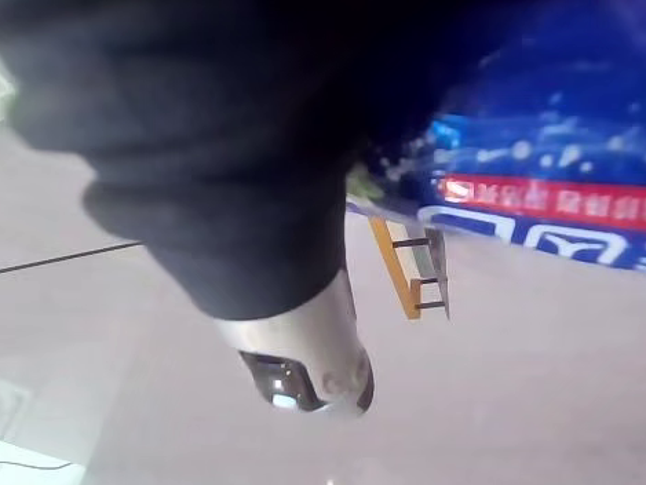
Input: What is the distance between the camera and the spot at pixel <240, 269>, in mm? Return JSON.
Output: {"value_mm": 77}
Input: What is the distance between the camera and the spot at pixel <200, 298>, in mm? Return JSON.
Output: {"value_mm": 85}
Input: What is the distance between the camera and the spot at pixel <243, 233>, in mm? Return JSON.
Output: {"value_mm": 72}
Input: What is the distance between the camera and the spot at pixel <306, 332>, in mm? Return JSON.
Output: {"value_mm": 90}
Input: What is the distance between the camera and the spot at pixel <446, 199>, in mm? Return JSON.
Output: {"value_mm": 76}
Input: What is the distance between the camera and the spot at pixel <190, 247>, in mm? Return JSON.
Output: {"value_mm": 73}
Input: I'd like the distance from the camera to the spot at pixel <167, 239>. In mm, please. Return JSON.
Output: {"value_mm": 72}
